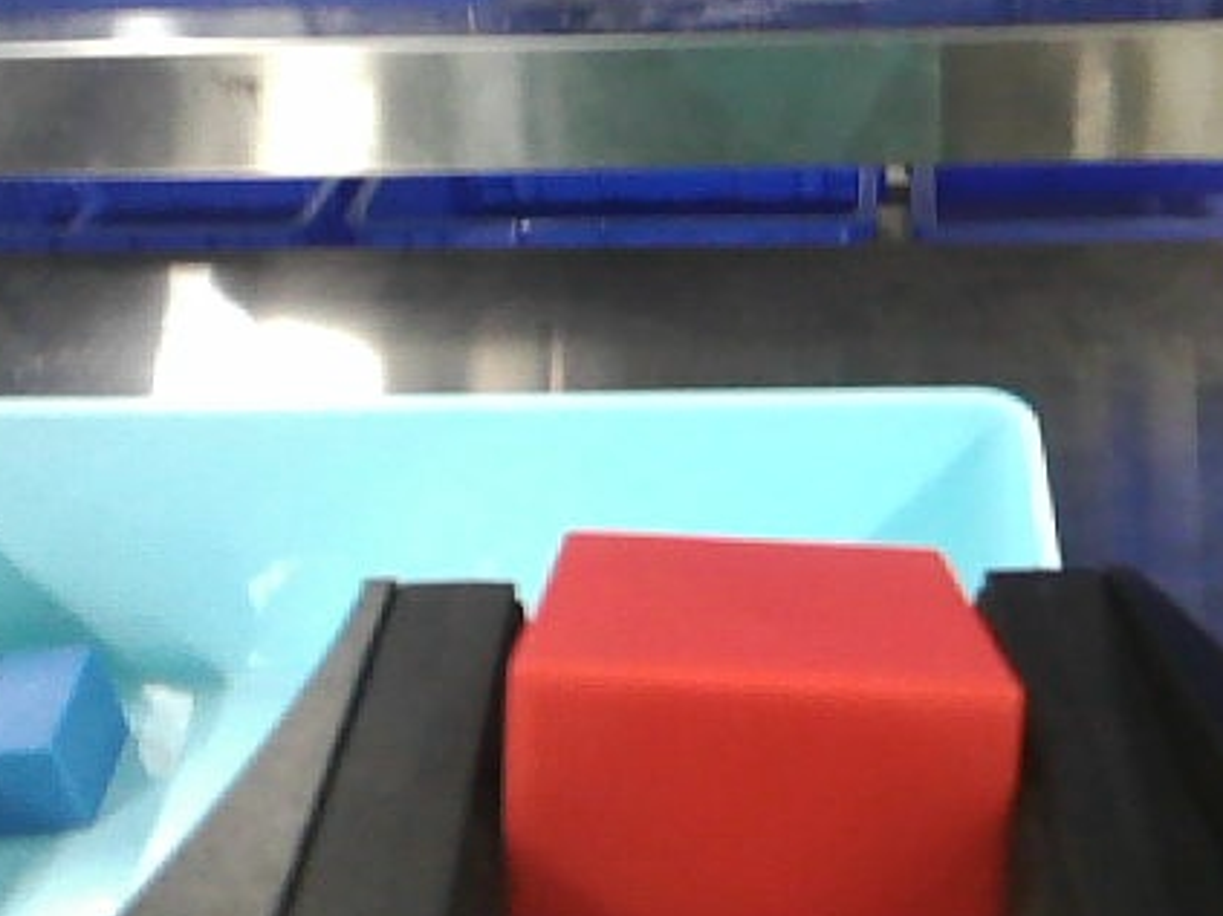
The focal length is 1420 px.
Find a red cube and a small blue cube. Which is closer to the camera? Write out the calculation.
Red cube: pixel (764, 732), depth: about 9.1 cm
Small blue cube: pixel (27, 741), depth: about 37.0 cm
Compare the depths: 9.1 < 37.0
Answer: red cube
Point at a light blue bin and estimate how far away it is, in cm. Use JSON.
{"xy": [200, 544], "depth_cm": 40.3}
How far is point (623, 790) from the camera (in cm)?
9.2
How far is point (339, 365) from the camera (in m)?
0.570
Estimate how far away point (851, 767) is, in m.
0.092
